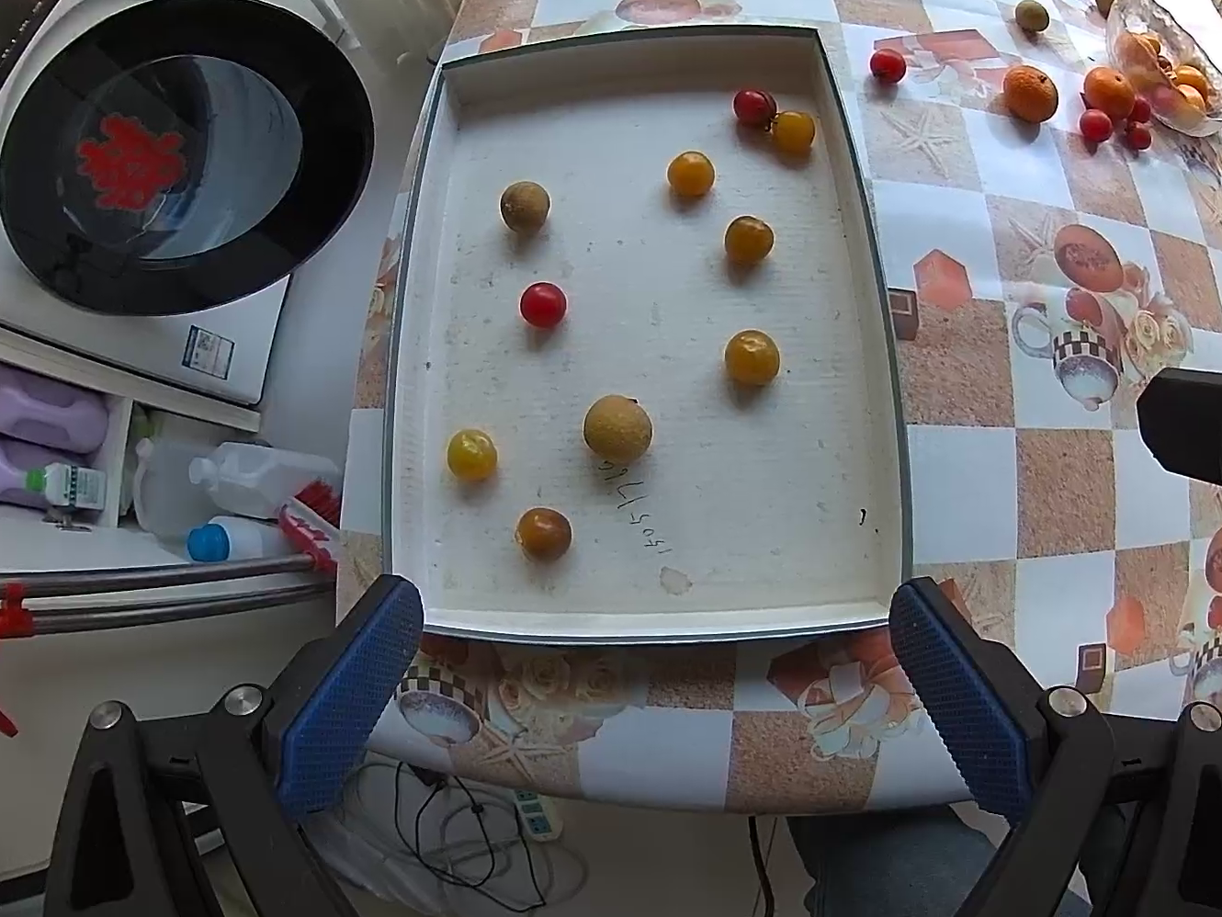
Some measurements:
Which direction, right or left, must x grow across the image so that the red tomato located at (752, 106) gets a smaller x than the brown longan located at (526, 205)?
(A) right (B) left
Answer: (B)
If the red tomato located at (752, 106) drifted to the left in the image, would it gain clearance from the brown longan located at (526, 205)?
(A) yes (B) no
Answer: (B)
